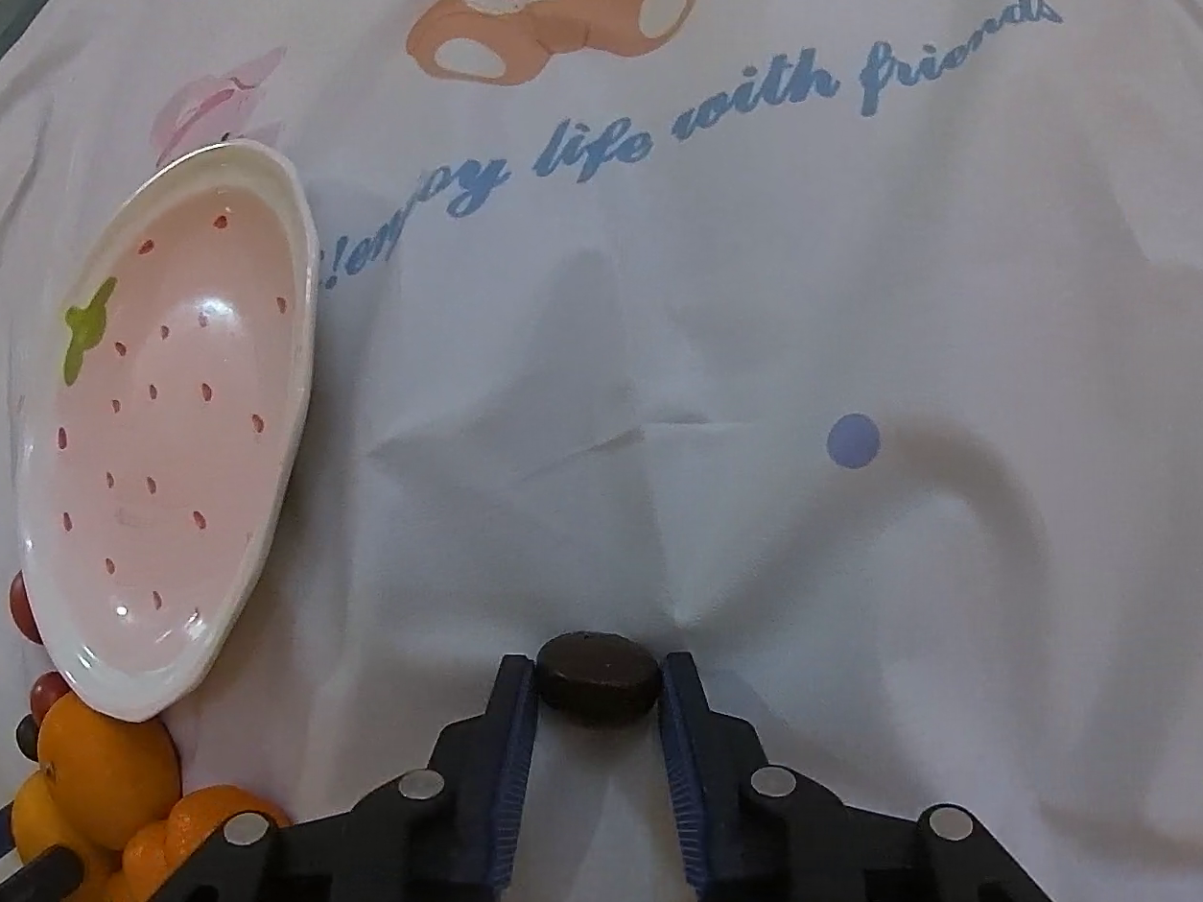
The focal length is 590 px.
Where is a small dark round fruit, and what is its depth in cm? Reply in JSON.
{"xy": [601, 679], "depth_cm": 11.1}
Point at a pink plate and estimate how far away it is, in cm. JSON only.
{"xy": [170, 371], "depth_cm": 17.3}
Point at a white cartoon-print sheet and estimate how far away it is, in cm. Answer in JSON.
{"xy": [873, 298], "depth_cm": 10.7}
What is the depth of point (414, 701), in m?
0.123
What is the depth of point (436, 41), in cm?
14.6
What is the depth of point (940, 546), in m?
0.100
